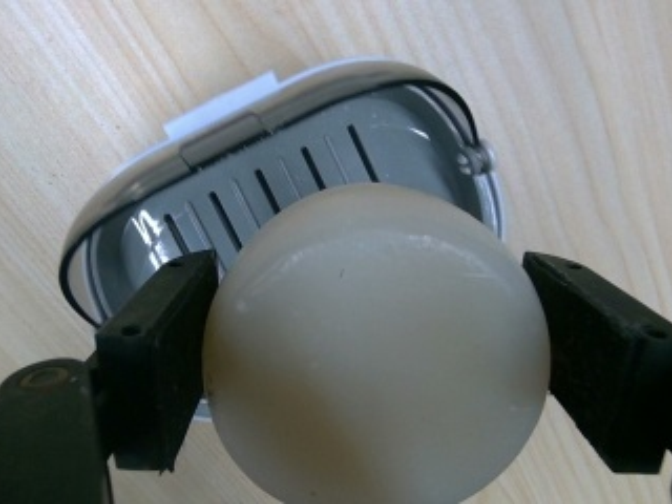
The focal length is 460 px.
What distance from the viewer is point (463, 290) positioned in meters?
0.076

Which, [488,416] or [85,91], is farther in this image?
[85,91]

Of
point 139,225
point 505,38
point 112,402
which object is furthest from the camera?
point 505,38

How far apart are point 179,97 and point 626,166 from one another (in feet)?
0.604

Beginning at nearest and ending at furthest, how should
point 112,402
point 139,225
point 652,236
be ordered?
point 112,402
point 139,225
point 652,236

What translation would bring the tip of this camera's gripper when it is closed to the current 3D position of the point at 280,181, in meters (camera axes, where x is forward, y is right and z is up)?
(0.037, -0.025, 0.030)

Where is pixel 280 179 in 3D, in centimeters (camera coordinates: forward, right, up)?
(15.0, -1.8, 2.4)

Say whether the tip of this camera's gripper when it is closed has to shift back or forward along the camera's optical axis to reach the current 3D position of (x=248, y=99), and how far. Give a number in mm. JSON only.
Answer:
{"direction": "forward", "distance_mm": 46}

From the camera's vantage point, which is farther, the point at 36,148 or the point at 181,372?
the point at 36,148

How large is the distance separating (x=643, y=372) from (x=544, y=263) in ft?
0.094

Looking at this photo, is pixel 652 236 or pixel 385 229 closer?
pixel 385 229

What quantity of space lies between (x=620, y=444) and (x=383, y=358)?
0.039 meters

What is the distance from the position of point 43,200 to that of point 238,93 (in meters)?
0.083

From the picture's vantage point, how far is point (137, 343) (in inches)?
2.52

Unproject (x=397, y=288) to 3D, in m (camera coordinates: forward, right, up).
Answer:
(0.075, 0.010, -0.006)

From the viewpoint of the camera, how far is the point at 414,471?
0.083 meters

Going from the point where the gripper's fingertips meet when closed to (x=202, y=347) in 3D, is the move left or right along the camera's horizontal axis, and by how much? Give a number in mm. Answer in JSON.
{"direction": "left", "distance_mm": 32}

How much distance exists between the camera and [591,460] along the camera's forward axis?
0.255 m

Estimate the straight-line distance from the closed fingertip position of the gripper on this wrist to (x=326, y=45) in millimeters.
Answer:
94

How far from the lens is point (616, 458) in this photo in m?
0.072

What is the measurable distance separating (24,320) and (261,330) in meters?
0.154

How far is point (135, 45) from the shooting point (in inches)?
6.02

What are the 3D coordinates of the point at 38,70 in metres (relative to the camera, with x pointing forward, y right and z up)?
(0.151, -0.100, 0.061)

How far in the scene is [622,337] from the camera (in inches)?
2.70

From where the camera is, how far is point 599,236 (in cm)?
20.6

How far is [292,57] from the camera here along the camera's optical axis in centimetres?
16.1
